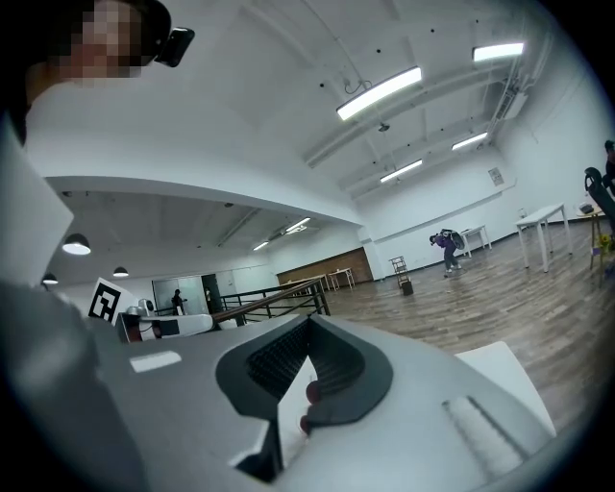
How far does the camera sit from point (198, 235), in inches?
Approx. 194.4 in
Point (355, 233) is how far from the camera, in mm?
Approx. 5435 mm
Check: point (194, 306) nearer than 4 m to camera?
No
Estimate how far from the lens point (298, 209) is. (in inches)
Approx. 91.1 in
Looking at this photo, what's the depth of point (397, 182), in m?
Approx. 4.122 m
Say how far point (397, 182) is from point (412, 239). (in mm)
Approx. 1985 mm
